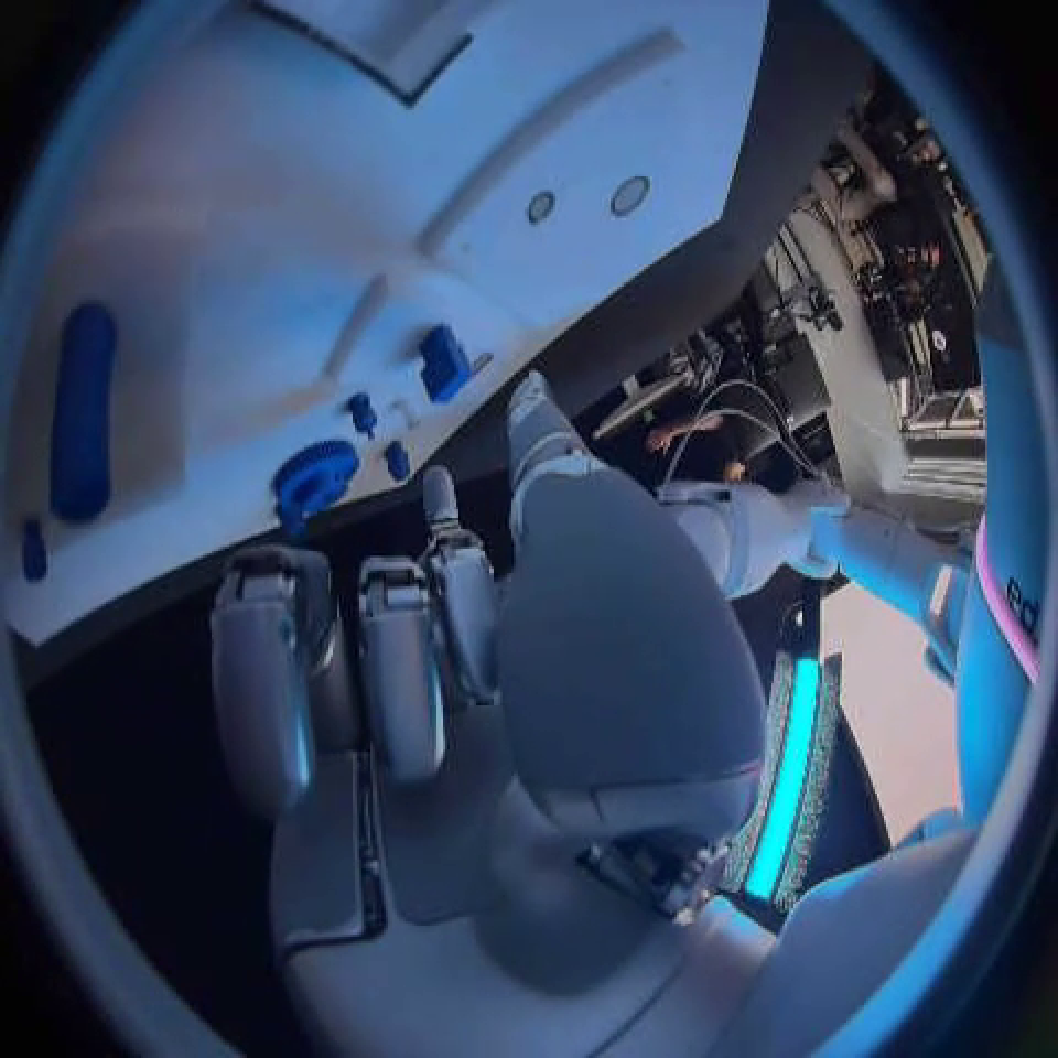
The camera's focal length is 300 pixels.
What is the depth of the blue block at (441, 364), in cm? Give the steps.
Actual size ≈ 2.4 cm
Opposite edges: (422, 374), (466, 352)
Size in pixels = √((466 − 422)² + (374 − 352)²) = 49 px
Depth = focal length × actual size / size in pixels = 300 × 2.4 / 49 = 14.7 cm
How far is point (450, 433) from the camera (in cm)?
30.1
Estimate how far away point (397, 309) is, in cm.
10.6
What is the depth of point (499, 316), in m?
0.153
